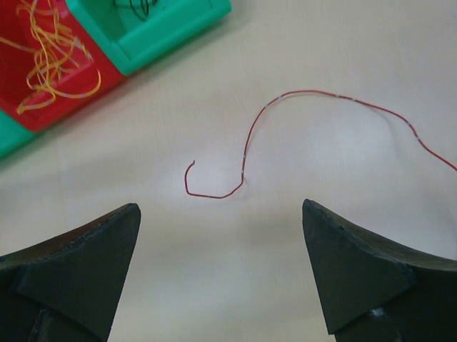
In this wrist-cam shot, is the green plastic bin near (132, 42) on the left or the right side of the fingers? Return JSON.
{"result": "left"}
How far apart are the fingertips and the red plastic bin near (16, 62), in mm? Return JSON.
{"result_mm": 307}
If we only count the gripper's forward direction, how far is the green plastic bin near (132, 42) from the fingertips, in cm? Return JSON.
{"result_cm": 17.2}
